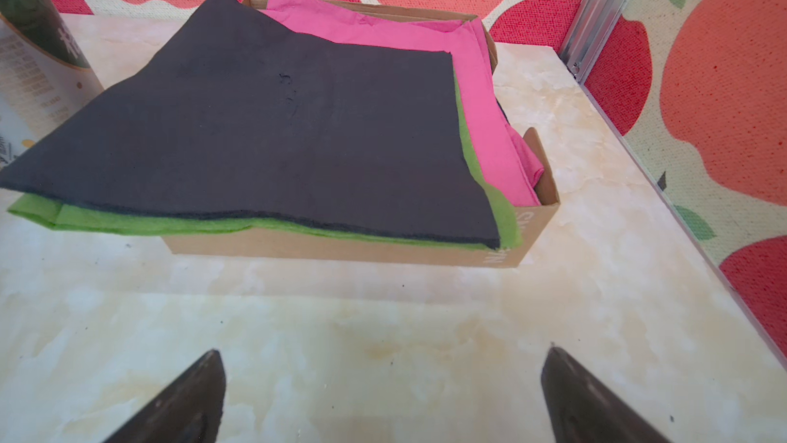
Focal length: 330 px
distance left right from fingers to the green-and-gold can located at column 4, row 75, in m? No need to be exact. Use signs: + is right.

-0.17

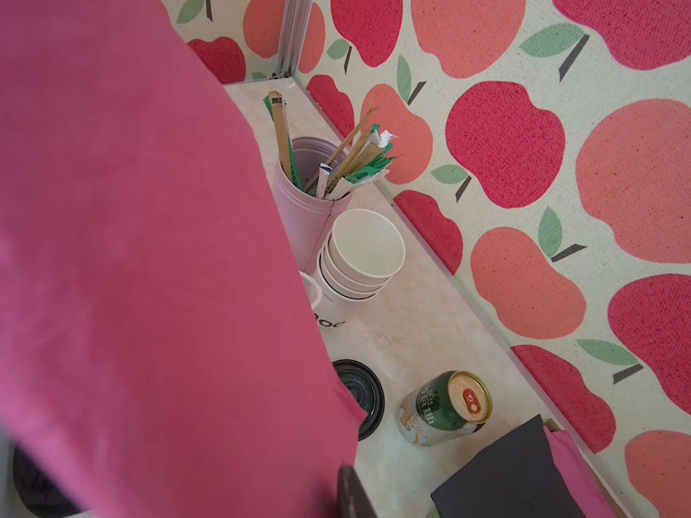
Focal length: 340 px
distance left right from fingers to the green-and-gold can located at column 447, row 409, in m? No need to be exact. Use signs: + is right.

0.15

